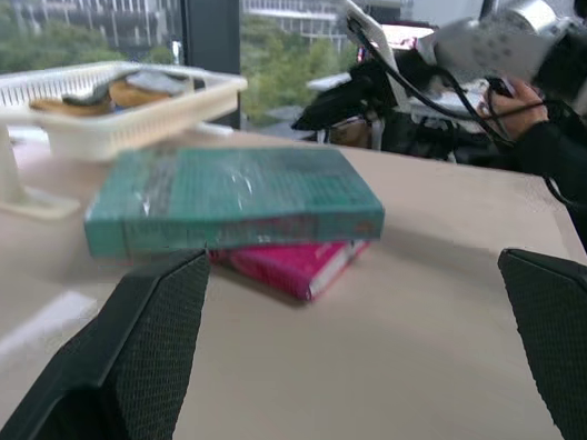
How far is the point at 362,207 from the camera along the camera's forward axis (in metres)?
0.367

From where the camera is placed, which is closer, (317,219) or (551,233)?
(317,219)

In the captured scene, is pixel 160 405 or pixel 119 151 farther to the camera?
pixel 119 151

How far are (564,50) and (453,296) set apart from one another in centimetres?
21.3

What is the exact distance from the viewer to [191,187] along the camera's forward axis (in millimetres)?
394

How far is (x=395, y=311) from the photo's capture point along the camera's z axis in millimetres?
332

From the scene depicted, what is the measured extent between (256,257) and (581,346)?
0.972 feet

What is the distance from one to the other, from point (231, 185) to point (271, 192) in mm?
40

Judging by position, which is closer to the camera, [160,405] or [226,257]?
[160,405]

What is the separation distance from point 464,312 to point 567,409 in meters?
0.274

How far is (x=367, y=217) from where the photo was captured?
367 mm

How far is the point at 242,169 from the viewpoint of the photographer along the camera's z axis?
0.436 metres

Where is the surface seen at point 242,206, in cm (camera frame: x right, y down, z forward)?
(-4.1, -1.1, 36.6)

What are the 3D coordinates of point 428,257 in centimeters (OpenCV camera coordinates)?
(12.7, 3.5, 40.7)

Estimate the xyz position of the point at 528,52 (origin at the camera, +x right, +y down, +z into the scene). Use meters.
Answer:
(0.192, -0.137, 0.351)

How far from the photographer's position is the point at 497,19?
0.363m

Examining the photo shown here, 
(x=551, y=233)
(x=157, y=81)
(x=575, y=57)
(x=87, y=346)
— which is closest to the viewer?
(x=87, y=346)

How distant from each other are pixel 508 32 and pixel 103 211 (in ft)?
1.172

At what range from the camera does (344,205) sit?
0.368 m

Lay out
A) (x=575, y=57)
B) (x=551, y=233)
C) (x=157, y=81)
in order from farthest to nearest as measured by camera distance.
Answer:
(x=157, y=81) → (x=551, y=233) → (x=575, y=57)

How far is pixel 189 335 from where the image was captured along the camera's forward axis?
0.292 ft

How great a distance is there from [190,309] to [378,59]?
0.369m

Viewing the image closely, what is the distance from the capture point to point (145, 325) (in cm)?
6.7
